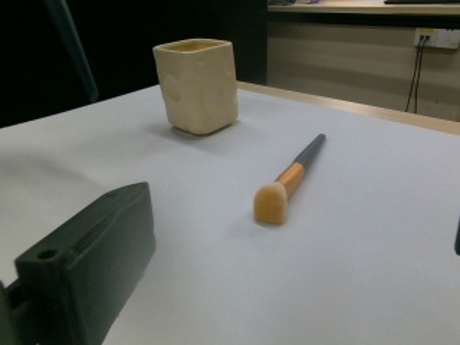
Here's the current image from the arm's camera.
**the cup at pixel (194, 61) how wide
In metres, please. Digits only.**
0.10

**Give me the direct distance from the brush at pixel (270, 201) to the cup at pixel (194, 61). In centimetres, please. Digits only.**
21

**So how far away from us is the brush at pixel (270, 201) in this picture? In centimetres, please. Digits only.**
25

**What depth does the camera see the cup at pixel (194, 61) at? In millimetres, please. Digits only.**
360

